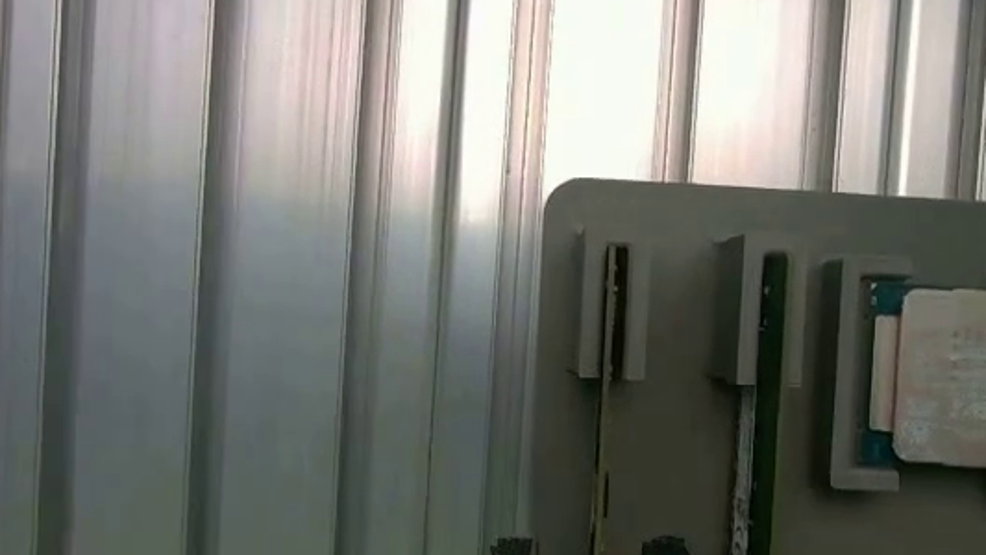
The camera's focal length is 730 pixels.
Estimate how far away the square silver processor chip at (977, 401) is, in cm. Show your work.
Real span ≈ 4.3 cm
Edges: (973, 466), (984, 290)
Span in the image = √((984 - 973)² + (466 - 290)²) = 176 px
Distance = focal length × real span / span in the image = 730 × 4.3 / 176 = 17.8 cm
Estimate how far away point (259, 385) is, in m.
0.192
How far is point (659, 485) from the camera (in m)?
0.187
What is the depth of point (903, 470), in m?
0.189
